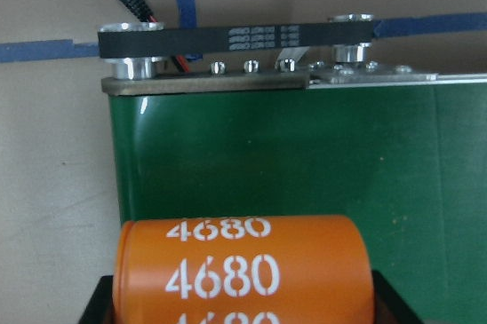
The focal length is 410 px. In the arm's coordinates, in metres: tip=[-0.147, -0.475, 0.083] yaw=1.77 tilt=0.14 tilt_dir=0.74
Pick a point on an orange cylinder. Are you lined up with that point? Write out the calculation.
Orange cylinder: at (252, 282)
Where the gripper would land: (237, 285)
Gap right in the picture ~ 0.000 m
Gap up in the picture ~ 0.020 m
Picture right, in the arm's axes = (cos(yaw), sin(yaw)) = (cos(1.77), sin(1.77)) = (-0.198, 0.980)
Picture up, in the arm's axes = (-sin(yaw), cos(yaw)) = (-0.980, -0.198)
Move = gap right * picture right + gap up * picture up = 0.000 * (-0.198, 0.980) + 0.020 * (-0.980, -0.198) = (-0.020, -0.004) m
New position = tip + move = (-0.147, -0.475) + (-0.020, -0.004) = (-0.167, -0.479) m
Length of the move = sqrt((-0.020)**2 + (-0.004)**2) = 0.02040 m
Lined up (within 0.02 m)? 0.02040 >= 0.02, so no
